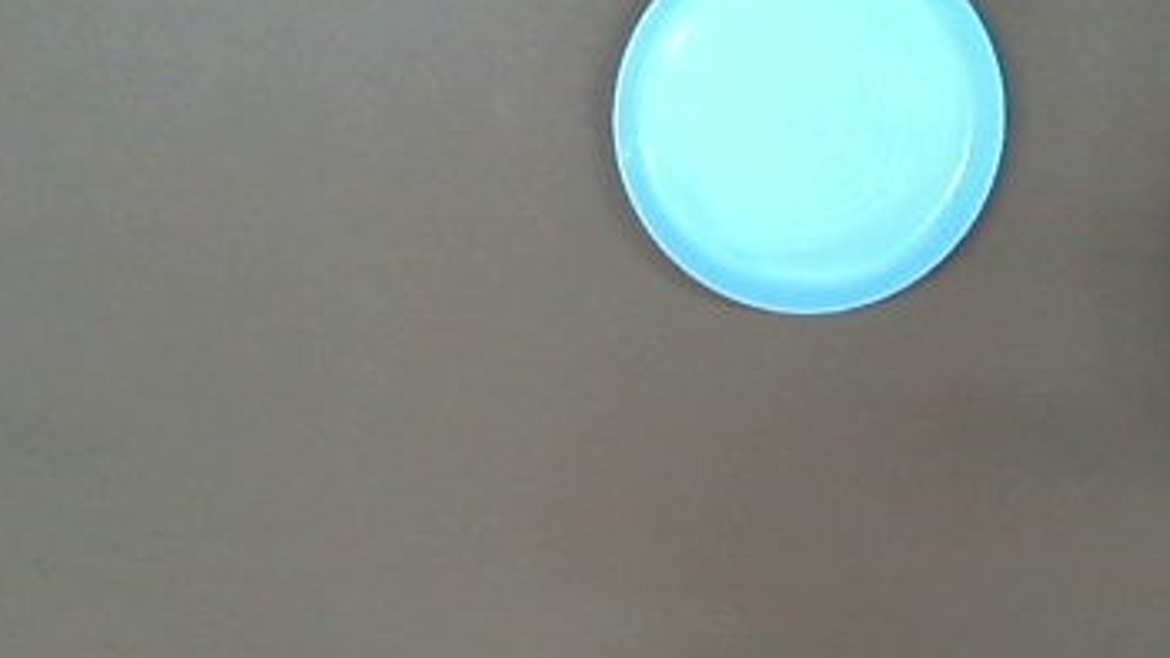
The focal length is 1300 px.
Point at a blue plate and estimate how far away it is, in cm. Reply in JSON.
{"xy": [807, 121], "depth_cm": 62.8}
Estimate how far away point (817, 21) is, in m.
0.619
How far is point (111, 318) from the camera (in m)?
0.667
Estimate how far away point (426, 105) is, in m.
0.641
